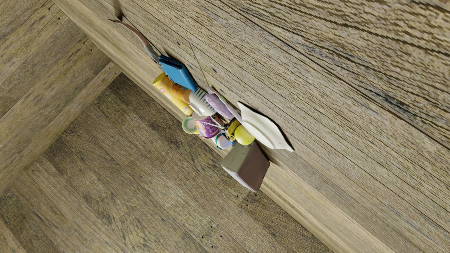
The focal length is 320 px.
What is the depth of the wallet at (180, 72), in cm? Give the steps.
Opposite edges: (160, 55), (195, 90)
True size ~ 16.3 cm
Apparent size = sqrt((195 - 160)**2 + (90 - 55)**2) = 49 px
Depth = focal length * true size / apparent size = 320 * 16.3 / 49 = 106.4 cm
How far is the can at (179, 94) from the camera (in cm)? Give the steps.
Opposite edges: (170, 87), (189, 97)
True size ~ 8.1 cm
Apparent size = sqrt((189 - 170)**2 + (97 - 87)**2) = 21 px
Depth = focal length * true size / apparent size = 320 * 8.1 / 21 = 123.4 cm
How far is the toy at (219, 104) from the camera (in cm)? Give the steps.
Opposite edges: (206, 93), (231, 119)
True size ~ 11.0 cm
Apparent size = sqrt((231 - 206)**2 + (119 - 93)**2) = 36 px
Depth = focal length * true size / apparent size = 320 * 11.0 / 36 = 97.8 cm
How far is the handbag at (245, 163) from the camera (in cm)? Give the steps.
Opposite edges: (225, 156), (261, 185)
True size ~ 17.3 cm
Apparent size = sqrt((261 - 225)**2 + (185 - 156)**2) = 46 px
Depth = focal length * true size / apparent size = 320 * 17.3 / 46 = 120.3 cm
